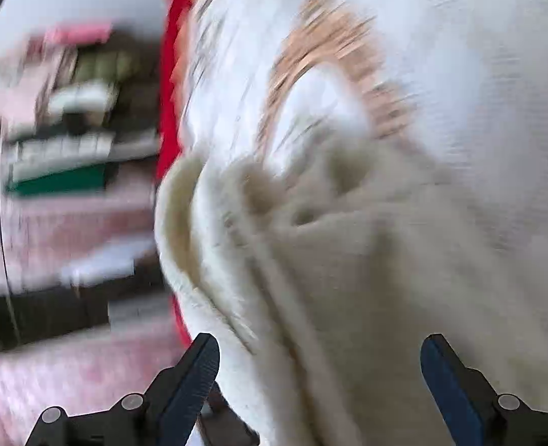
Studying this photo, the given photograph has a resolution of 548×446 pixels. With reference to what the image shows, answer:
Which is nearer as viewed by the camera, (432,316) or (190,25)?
(432,316)

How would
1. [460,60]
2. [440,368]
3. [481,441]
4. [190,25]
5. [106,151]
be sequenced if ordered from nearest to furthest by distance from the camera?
[481,441] → [440,368] → [460,60] → [190,25] → [106,151]

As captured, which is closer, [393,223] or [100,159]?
[393,223]

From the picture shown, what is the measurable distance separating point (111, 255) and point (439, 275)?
6.352ft

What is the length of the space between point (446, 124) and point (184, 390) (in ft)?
0.506

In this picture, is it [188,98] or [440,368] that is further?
[188,98]

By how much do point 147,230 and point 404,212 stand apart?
1.901m

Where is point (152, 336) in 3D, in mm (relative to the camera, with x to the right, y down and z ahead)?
(-863, 751, 1954)

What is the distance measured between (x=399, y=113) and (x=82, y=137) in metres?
1.586

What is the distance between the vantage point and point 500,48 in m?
0.094

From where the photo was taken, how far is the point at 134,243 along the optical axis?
5.899ft

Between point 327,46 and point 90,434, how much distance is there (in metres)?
0.250

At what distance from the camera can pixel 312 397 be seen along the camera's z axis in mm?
110

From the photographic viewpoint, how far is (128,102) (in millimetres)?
1477

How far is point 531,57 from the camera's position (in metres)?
0.083

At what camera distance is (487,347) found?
102mm

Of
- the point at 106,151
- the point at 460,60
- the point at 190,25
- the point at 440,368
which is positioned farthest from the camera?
the point at 106,151

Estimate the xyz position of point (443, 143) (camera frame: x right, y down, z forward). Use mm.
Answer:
(81, -41, 134)

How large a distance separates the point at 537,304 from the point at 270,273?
11.7 cm

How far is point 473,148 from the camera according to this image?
0.118 meters

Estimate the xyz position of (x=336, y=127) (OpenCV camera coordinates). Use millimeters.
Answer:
(41, -65, 204)

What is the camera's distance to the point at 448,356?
0.080 m

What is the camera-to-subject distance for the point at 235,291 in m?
0.128
